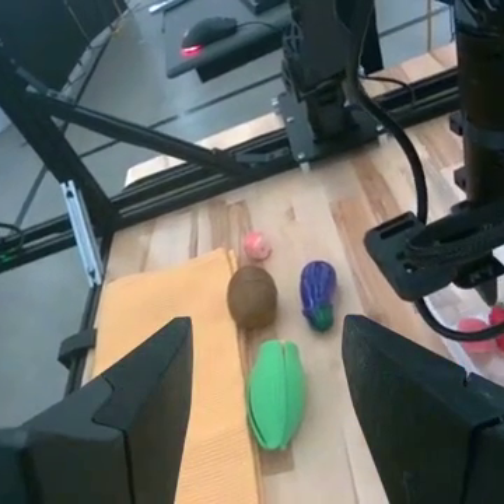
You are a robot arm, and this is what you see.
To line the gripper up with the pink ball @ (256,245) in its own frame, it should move 0.9 inches to the right and 4.7 inches down.
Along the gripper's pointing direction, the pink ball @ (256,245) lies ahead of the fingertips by 15.8 inches.
